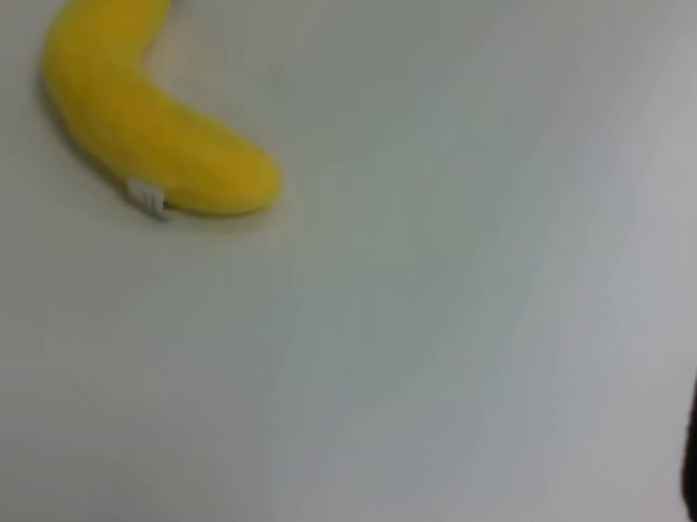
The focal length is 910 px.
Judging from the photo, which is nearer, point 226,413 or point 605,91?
point 226,413

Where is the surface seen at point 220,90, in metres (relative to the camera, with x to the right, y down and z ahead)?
(-0.068, -0.090, 0.483)

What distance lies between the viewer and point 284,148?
18.20 inches

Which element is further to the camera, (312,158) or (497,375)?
(312,158)

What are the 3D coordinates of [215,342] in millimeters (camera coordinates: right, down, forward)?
(-58, 35, 401)

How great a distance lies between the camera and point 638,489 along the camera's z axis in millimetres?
370

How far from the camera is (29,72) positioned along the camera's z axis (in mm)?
485

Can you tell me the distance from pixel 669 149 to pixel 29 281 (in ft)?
1.047

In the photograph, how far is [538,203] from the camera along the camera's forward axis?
1.469 ft

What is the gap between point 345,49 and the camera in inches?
19.76

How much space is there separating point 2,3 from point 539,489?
383mm

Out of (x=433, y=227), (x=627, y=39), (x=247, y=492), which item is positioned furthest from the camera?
(x=627, y=39)

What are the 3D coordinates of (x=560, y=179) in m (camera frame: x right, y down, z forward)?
(0.106, -0.041, 0.456)

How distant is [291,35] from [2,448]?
0.263m

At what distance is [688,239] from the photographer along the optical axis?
0.438 metres

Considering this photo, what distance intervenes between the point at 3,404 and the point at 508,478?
208 mm

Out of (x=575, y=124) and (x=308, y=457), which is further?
(x=575, y=124)

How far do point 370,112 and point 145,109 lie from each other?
118 millimetres

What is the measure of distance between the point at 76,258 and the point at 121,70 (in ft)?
0.301

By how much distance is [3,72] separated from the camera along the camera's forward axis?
484mm

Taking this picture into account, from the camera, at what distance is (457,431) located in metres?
0.382

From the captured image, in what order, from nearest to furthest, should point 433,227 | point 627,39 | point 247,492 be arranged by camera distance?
point 247,492 → point 433,227 → point 627,39

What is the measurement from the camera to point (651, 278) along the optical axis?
1.398ft
